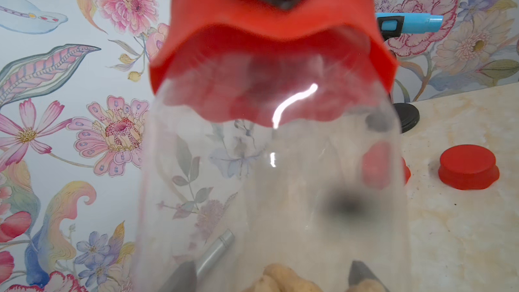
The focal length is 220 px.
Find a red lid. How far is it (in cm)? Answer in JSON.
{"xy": [468, 170], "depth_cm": 32.4}
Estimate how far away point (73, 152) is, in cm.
35.5
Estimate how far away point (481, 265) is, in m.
0.259
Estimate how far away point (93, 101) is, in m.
0.381
